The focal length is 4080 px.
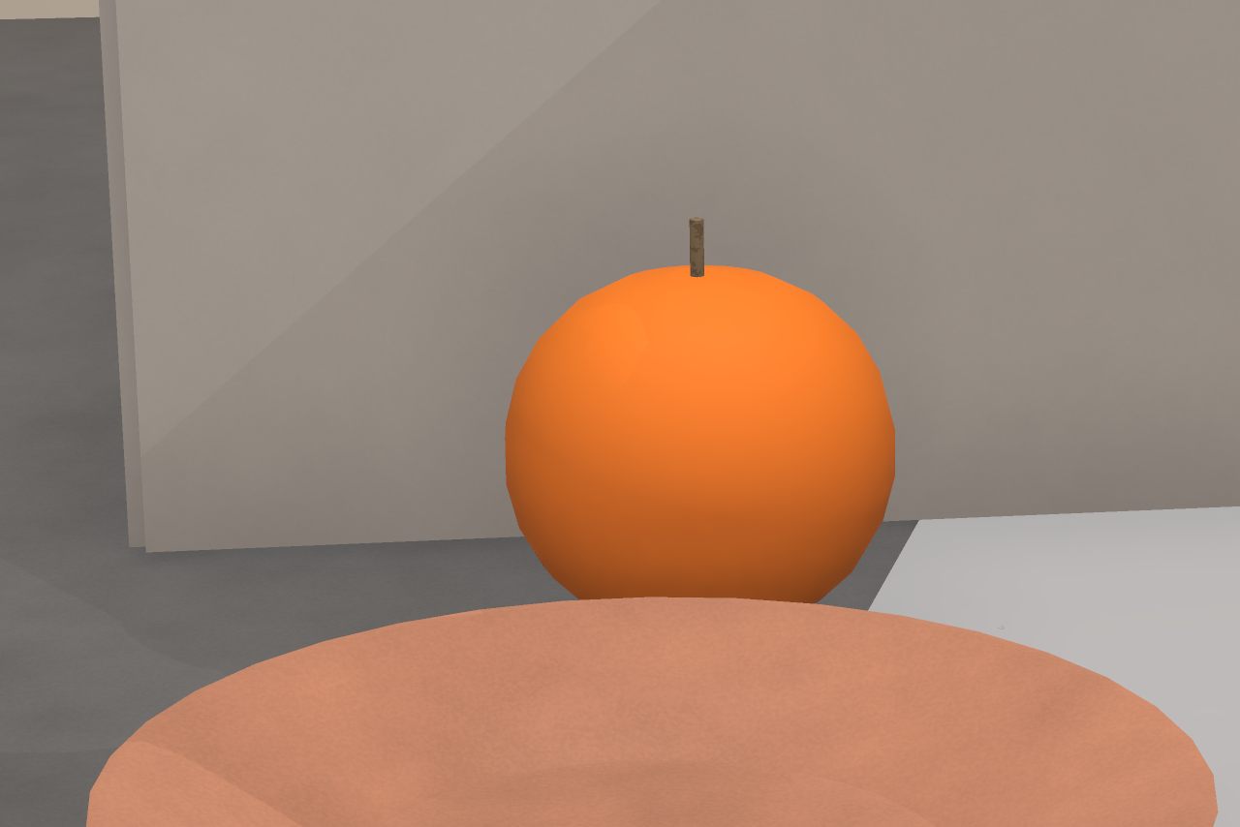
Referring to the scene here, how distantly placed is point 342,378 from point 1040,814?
0.665 feet

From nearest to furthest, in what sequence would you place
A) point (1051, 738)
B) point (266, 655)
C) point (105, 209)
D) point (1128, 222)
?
1. point (1051, 738)
2. point (266, 655)
3. point (1128, 222)
4. point (105, 209)

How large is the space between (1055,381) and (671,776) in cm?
16.3

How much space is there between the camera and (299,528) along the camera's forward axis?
779mm

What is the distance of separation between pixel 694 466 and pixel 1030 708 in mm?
79

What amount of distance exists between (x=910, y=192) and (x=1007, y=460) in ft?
0.187

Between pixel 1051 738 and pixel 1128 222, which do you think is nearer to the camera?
pixel 1051 738

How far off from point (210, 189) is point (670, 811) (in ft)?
0.589

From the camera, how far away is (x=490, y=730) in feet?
2.172

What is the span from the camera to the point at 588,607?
2.254 ft

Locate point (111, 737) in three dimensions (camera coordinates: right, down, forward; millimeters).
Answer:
(-86, 55, 690)

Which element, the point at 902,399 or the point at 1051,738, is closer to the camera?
the point at 1051,738

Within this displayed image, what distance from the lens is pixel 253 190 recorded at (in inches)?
29.92

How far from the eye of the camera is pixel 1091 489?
0.790m

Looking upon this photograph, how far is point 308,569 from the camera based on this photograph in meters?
0.772

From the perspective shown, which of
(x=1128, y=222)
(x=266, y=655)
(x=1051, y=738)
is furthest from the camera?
(x=1128, y=222)

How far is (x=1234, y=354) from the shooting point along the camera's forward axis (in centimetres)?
78.4

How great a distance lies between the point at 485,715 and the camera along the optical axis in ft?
2.180

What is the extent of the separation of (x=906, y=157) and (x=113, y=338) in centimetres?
23.7

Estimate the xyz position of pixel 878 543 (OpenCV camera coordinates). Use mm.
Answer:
(49, 25, 781)

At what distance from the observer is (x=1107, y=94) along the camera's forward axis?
76.7 cm

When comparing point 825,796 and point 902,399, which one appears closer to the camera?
point 825,796

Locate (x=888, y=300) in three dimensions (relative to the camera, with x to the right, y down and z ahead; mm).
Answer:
(51, -21, 776)
